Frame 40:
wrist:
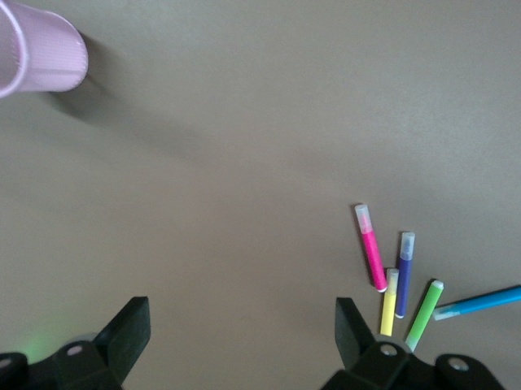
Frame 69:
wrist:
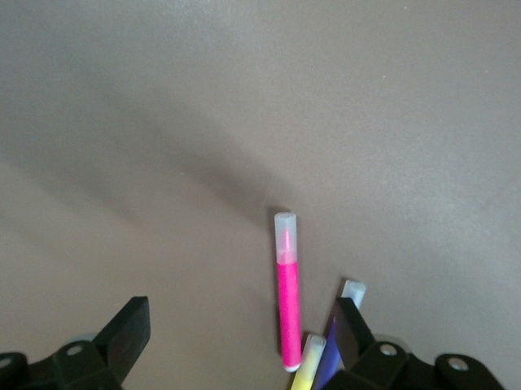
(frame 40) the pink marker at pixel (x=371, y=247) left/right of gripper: Right.
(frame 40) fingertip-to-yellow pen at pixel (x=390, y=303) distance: 34.6 cm.
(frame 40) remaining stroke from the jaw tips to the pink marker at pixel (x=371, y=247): 24.5 cm.
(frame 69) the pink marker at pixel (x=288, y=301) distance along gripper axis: 7.3 cm.
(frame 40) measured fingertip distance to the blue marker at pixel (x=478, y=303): 42.5 cm.
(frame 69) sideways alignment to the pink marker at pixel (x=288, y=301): Right by 2.9 cm.
